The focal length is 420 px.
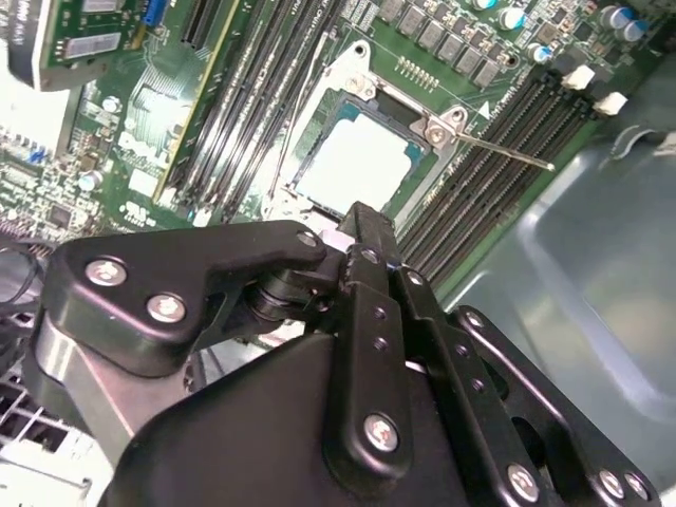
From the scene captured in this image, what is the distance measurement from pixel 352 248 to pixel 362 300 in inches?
1.23

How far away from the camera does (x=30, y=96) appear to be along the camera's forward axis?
199 millimetres

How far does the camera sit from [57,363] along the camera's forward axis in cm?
6.9

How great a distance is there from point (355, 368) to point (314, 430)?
0.041 feet

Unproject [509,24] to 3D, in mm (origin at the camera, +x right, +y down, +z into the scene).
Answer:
(74, -96, 176)

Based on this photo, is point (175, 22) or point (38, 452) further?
point (38, 452)

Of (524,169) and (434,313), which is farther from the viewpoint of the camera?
(524,169)

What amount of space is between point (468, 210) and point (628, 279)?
3.48 inches

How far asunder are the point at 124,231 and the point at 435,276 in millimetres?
186

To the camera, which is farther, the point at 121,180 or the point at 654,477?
the point at 121,180

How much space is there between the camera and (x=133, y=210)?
237 mm

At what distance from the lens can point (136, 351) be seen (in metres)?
0.064

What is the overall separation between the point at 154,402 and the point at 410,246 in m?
0.192

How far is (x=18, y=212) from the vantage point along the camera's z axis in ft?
0.786

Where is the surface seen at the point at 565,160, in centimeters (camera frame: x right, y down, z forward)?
(11.8, -4.7, 21.3)

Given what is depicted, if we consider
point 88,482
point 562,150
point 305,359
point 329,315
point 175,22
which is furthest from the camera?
point 88,482

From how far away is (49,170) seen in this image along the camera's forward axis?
0.226 metres

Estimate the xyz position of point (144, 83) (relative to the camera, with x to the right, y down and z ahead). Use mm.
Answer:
(-93, -81, 201)

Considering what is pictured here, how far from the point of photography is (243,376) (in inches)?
2.71

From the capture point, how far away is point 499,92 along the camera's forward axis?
198 millimetres

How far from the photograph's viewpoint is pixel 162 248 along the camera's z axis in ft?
0.265

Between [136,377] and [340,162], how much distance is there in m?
0.161

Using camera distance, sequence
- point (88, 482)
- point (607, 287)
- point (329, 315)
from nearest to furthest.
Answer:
point (329, 315) < point (607, 287) < point (88, 482)
